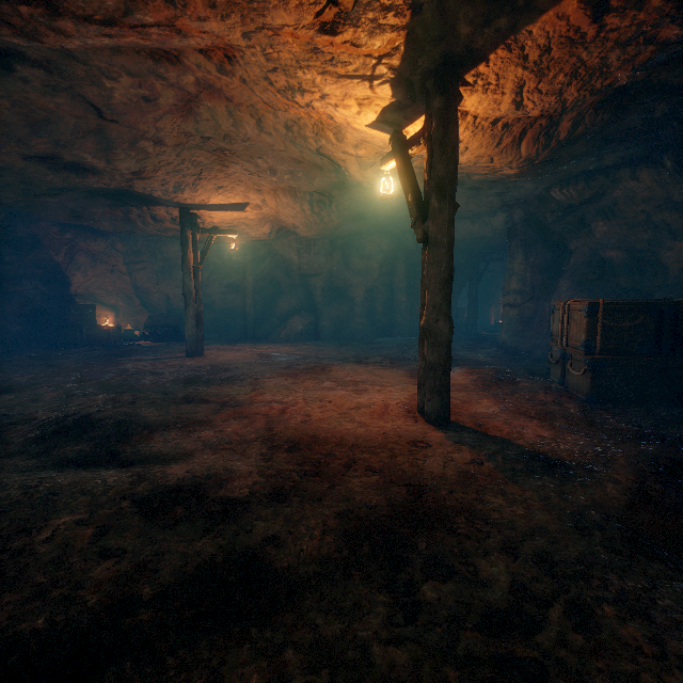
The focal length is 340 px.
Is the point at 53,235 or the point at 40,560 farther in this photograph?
the point at 53,235

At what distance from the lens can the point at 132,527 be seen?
2514mm

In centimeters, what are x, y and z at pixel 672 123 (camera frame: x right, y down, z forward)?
(639, -421, 658)

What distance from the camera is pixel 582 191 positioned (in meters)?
9.31

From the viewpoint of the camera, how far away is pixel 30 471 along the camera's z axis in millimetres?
3430

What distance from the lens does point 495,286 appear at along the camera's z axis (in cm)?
2311

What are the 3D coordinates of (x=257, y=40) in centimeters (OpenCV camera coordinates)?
(-102, -366, 414)

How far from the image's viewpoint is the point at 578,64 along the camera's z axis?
14.4ft

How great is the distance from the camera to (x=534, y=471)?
337 cm

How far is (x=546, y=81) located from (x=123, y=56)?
6.10 meters

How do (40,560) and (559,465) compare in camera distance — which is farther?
(559,465)

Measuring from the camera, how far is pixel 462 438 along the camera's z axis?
4.21 m

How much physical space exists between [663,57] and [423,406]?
547cm

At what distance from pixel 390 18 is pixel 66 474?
5.76 metres

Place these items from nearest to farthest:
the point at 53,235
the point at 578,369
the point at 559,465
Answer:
1. the point at 559,465
2. the point at 578,369
3. the point at 53,235

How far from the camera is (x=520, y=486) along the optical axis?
3.11m

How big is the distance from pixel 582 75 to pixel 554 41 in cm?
93

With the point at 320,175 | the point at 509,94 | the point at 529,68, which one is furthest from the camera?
the point at 320,175

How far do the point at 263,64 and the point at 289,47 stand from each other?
95 centimetres

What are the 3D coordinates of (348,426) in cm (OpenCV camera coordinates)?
(9, 116, 466)

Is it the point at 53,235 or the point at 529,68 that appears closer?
the point at 529,68

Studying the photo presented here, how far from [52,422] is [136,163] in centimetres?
619

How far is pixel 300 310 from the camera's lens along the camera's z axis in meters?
17.7
